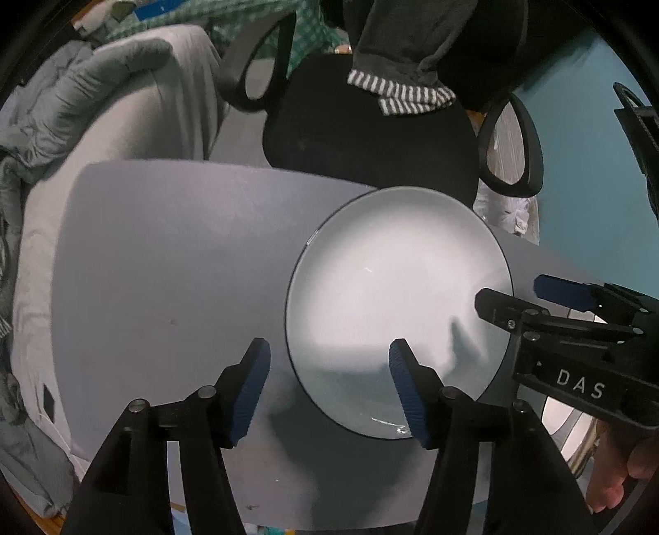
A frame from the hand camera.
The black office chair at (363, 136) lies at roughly 42.6cm from the camera.
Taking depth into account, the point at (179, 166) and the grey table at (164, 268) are 8.8cm apart.
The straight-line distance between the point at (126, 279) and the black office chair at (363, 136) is 44.5cm.
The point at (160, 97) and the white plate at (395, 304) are 77.6cm apart.
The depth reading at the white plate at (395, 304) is 18.1cm.
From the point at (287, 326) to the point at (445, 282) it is 12.4cm.
